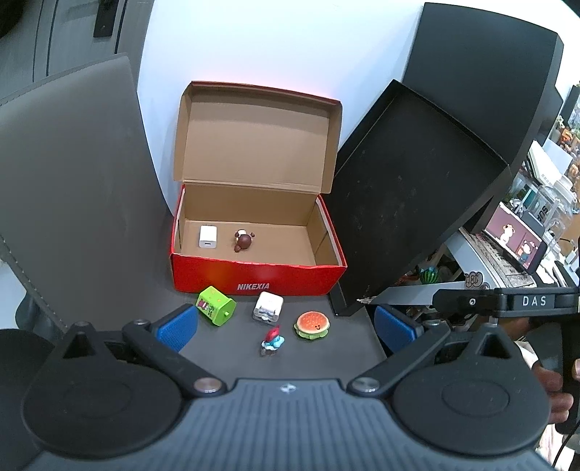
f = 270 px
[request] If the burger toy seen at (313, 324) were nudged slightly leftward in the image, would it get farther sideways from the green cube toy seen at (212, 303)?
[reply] no
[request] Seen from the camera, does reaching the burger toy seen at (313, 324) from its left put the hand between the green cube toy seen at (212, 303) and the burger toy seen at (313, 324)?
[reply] yes
